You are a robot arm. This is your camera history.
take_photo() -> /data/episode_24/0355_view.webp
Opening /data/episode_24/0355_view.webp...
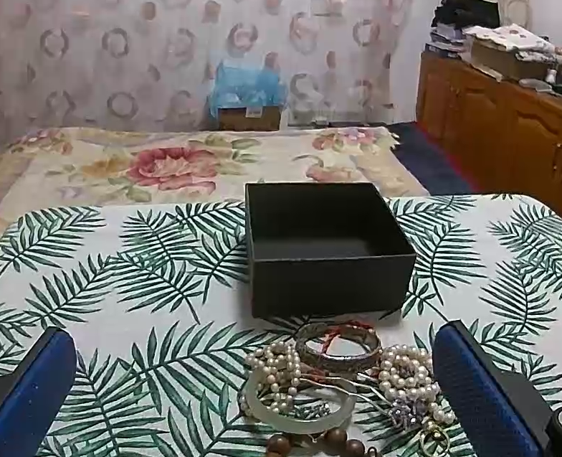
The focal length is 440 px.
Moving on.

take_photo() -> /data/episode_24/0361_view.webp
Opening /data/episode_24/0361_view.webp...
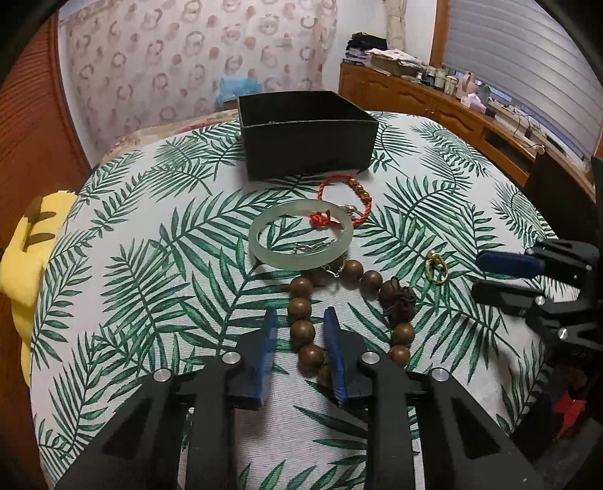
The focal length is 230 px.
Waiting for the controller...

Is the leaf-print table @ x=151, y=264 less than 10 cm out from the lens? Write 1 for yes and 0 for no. 0
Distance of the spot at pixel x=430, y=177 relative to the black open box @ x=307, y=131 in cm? About 16 cm
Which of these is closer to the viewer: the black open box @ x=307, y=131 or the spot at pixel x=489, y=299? The spot at pixel x=489, y=299
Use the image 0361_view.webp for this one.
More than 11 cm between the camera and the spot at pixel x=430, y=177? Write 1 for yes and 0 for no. 1
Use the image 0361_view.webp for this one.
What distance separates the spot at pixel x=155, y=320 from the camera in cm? About 12 cm
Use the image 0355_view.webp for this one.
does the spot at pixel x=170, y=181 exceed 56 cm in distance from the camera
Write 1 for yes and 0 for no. 1
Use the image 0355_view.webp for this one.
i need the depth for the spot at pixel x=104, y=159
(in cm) About 127 cm
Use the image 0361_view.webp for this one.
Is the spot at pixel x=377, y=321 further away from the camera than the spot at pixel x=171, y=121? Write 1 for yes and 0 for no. 0
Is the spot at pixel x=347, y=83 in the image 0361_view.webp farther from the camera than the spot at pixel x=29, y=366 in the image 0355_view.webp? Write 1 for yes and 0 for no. 1
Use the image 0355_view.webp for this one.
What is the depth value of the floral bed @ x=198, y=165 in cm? About 129 cm
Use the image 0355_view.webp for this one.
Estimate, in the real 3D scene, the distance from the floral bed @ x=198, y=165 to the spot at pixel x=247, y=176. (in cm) About 16 cm
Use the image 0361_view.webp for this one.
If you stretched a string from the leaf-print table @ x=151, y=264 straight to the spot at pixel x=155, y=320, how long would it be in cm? About 5 cm
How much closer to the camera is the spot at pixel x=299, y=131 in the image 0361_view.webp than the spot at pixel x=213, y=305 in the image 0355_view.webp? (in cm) 18 cm
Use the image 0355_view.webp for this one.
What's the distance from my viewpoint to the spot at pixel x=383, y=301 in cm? About 35 cm
